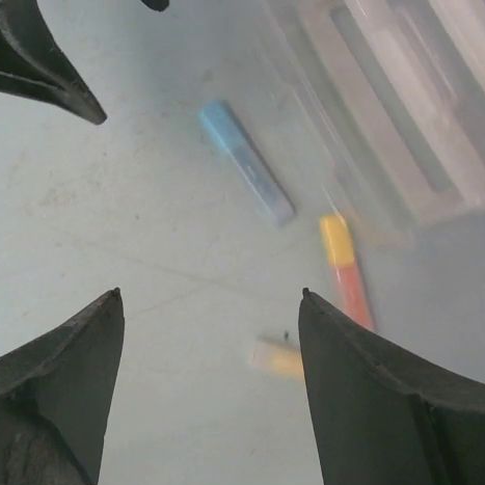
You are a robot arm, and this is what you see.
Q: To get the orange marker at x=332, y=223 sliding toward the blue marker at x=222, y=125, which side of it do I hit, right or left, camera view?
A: Right
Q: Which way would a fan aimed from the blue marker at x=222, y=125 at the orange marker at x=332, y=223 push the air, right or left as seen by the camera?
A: Right
